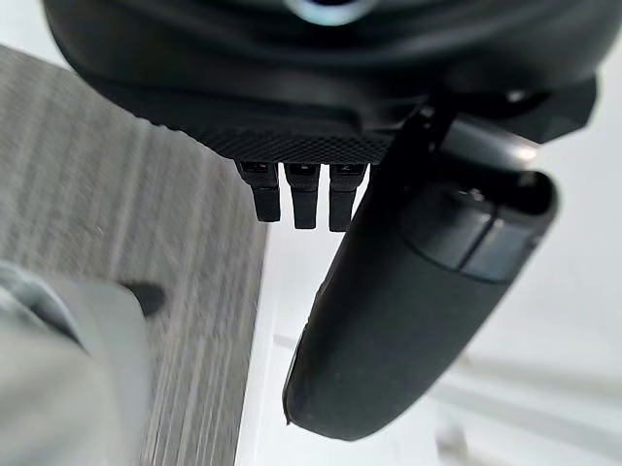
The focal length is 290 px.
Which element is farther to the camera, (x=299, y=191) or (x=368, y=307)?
(x=299, y=191)

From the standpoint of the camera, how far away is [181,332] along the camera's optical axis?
57.4 centimetres

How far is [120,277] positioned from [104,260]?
3.9cm

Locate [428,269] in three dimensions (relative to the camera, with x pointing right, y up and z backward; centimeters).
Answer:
(1.8, -0.4, -5.1)

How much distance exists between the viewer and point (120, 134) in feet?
1.822

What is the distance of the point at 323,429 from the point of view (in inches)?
3.17

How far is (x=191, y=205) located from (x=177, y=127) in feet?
1.988

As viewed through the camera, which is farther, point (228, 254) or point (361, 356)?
point (228, 254)

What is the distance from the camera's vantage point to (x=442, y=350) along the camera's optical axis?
62 millimetres

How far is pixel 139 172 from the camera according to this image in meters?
0.565

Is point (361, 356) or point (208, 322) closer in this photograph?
point (361, 356)

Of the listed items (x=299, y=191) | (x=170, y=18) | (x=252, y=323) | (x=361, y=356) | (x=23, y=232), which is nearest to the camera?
(x=170, y=18)

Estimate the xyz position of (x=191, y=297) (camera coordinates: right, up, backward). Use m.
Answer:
(-0.276, -0.105, -0.591)

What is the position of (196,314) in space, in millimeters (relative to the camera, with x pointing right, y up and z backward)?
(-267, -139, -593)

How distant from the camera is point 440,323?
0.058 metres

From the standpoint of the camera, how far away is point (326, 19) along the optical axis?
39 mm

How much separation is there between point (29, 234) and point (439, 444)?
66.0 cm

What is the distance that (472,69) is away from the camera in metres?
0.043

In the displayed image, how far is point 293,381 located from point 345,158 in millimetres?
65

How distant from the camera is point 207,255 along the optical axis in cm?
61.8

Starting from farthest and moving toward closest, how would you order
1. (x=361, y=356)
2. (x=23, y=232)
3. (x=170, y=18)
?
1. (x=23, y=232)
2. (x=361, y=356)
3. (x=170, y=18)

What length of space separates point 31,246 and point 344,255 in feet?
2.108

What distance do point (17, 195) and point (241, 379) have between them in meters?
0.523
